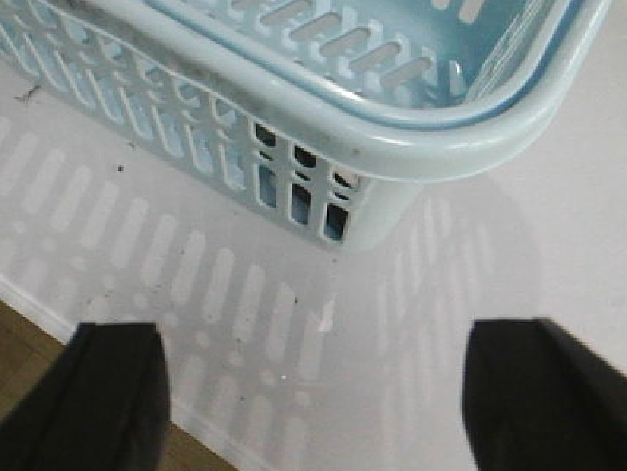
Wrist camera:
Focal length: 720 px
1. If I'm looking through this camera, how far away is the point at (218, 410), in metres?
0.367
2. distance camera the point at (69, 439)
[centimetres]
8.6
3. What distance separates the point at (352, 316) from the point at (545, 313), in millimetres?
106
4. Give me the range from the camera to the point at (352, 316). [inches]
15.4
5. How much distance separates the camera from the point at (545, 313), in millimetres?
402
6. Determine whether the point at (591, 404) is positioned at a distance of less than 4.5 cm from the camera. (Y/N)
N.
